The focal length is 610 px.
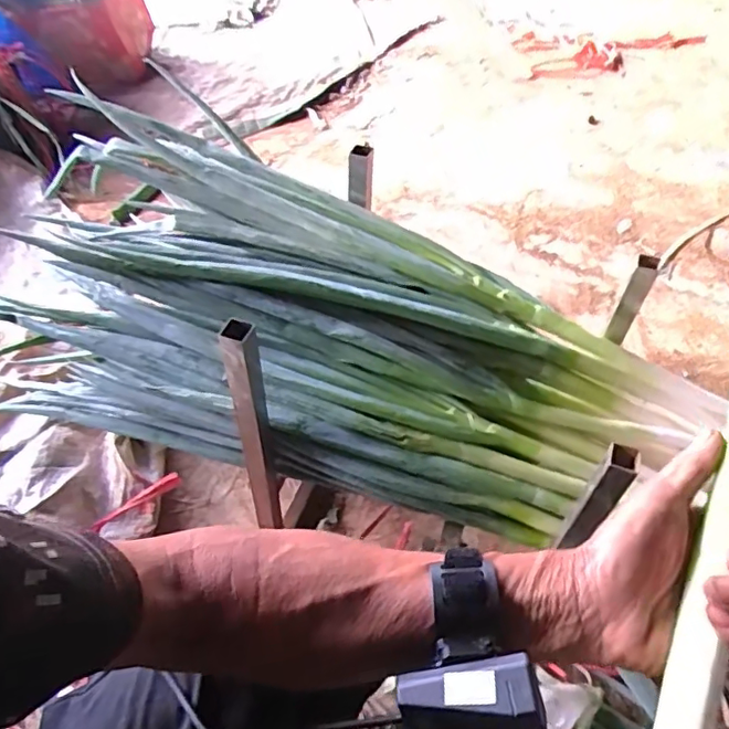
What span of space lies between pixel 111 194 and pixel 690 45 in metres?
1.92

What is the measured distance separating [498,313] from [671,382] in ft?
0.74

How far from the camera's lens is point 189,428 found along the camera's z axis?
2.449ft

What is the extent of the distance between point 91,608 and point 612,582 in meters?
0.26

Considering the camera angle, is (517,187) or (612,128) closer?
(517,187)

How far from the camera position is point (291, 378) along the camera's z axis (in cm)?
68.5

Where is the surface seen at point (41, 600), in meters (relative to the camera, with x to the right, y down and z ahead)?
(-0.137, 0.100, 0.252)

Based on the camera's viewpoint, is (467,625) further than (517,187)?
No

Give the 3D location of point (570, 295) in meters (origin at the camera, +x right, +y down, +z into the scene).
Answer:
(0.429, -0.142, 1.299)

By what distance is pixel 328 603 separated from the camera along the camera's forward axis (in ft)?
1.07

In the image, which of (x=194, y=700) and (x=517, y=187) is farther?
(x=517, y=187)

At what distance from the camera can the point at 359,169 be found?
2.580 ft

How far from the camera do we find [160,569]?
1.055 feet

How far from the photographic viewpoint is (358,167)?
784 millimetres

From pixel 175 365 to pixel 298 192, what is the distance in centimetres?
26.9

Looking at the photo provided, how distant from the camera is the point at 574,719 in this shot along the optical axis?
2.406 ft

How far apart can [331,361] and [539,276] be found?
0.78m

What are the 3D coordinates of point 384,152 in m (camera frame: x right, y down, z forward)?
(0.052, -0.546, 1.626)

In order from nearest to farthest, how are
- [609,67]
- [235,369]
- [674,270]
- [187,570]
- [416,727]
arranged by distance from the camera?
1. [416,727]
2. [187,570]
3. [235,369]
4. [674,270]
5. [609,67]

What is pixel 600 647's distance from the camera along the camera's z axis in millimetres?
313

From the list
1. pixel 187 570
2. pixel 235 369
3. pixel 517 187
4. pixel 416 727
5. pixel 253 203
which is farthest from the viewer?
pixel 517 187

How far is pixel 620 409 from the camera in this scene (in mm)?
734

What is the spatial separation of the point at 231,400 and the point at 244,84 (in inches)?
54.06
